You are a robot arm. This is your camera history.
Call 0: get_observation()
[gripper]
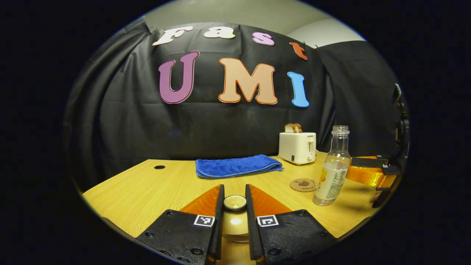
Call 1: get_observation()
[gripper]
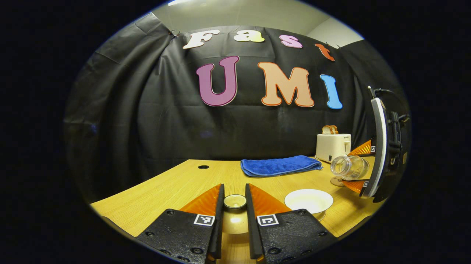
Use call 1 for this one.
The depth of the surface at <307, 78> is 0.57 m.
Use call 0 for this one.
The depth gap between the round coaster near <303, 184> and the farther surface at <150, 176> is 0.07 m.
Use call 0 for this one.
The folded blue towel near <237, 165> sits 0.45 m from the camera.
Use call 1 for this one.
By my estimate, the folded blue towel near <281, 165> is 0.45 m from the camera.
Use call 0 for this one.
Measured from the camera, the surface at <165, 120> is 0.55 m away.
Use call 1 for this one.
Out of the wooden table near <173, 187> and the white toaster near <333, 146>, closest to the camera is the wooden table.
